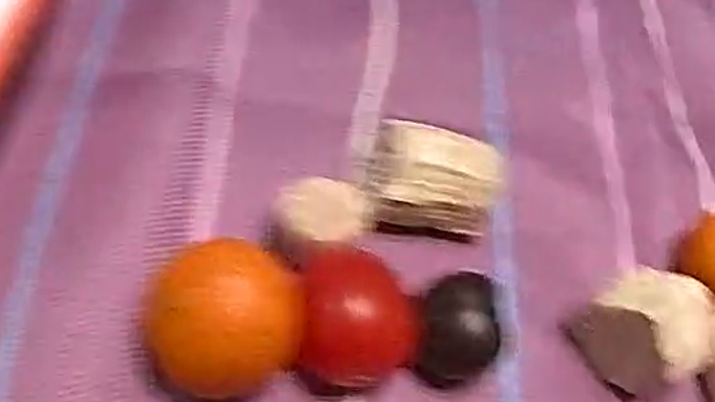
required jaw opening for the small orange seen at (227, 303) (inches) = 1.4
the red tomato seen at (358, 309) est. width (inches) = 1.0
